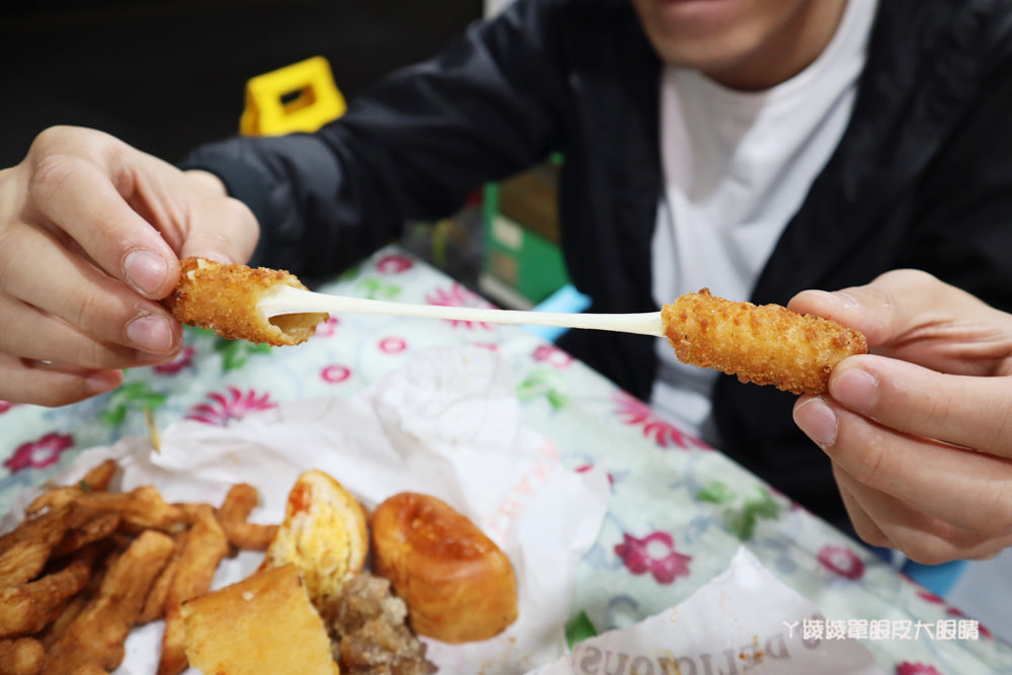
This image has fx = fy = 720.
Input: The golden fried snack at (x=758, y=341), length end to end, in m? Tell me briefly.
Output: Roughly 0.056 metres.
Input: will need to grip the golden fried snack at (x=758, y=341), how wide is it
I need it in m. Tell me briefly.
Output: Just about 0.022 metres.
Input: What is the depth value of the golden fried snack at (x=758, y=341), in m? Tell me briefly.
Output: About 0.199 metres from the camera.
